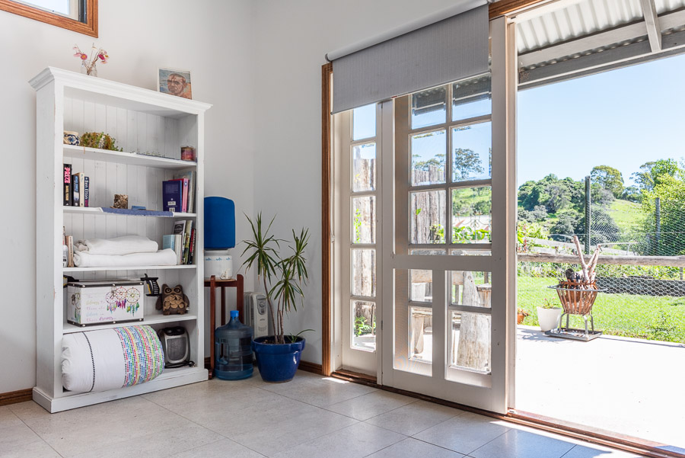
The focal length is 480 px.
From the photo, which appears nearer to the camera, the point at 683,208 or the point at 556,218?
the point at 683,208

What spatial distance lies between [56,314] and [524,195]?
783cm

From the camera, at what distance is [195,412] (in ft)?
9.09

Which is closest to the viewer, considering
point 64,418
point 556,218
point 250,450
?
point 250,450

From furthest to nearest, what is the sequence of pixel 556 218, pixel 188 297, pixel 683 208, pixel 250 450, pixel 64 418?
pixel 556 218 → pixel 683 208 → pixel 188 297 → pixel 64 418 → pixel 250 450

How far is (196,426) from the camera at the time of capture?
8.36 ft

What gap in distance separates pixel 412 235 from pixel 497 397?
109 cm

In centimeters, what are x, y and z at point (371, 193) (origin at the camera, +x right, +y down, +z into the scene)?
(21, -25, 344)

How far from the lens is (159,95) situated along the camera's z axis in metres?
3.30

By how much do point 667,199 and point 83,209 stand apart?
7211mm

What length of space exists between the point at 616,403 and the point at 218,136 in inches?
139

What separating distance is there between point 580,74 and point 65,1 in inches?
192

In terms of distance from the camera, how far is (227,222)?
3.62 meters

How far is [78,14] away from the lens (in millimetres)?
3299

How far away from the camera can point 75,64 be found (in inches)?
127

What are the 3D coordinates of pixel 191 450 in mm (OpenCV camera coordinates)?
(-694, 1018, 2225)

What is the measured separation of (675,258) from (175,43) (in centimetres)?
578

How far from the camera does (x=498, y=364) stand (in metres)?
2.69

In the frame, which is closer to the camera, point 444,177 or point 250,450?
point 250,450

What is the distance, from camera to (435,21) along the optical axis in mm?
2883

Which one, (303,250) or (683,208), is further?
(683,208)

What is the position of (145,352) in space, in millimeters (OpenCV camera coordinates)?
(-1217, 762, 2994)

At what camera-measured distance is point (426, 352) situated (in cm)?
306
